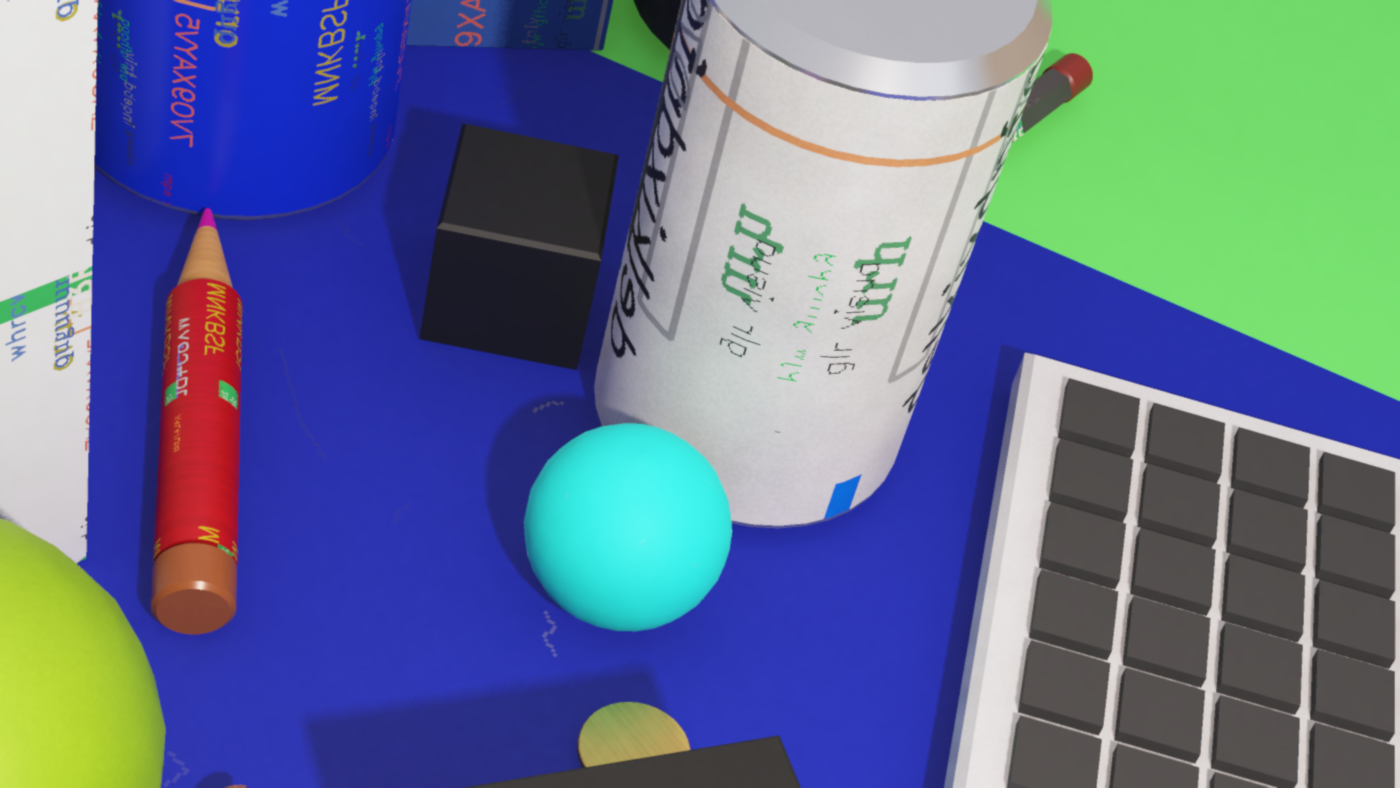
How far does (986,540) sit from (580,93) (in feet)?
0.518

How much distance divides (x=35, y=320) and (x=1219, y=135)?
333mm

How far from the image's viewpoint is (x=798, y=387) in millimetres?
469

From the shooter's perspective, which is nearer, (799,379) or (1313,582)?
(799,379)

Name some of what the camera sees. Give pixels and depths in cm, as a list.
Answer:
- marker [199,445]: 46.9 cm
- can [809,233]: 44.1 cm

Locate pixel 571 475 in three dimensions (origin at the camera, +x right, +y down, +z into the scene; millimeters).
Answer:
(-24, 15, 456)

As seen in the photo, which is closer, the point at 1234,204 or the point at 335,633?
the point at 335,633

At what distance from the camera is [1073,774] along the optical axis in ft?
1.485

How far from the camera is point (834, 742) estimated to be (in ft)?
1.538

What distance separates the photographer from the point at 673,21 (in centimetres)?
59.5

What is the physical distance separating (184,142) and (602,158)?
88 millimetres

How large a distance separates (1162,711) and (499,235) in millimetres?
162

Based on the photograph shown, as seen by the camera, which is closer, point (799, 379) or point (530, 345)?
point (799, 379)

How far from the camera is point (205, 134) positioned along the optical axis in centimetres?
51.4

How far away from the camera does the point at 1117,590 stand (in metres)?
0.491

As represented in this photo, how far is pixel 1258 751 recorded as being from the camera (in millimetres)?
465

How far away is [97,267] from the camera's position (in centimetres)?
51.9

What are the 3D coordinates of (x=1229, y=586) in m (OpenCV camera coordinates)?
(0.107, 0.039, 0.494)
